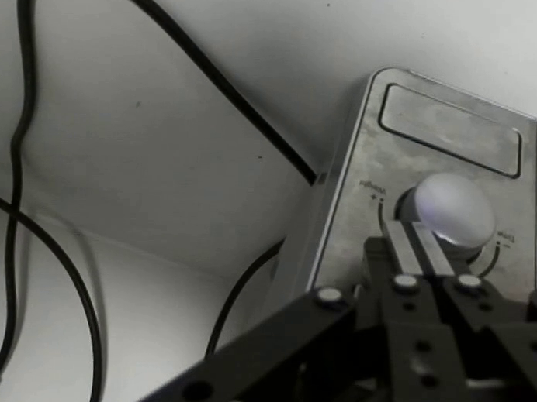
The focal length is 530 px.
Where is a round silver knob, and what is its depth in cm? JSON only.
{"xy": [455, 210], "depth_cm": 17.9}
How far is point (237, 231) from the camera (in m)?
0.409
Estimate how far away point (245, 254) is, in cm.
43.5
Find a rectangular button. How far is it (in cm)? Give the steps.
Location: (453, 127)
Endpoints: (382, 104), (521, 156)
Size in pixels = √((521 - 382)² + (156 - 104)²) = 148 px
Real size ≈ 6.1 cm
Depth = focal length × real size / size in pixels = 530 × 6.1 / 148 = 21.8 cm
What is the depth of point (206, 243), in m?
0.438
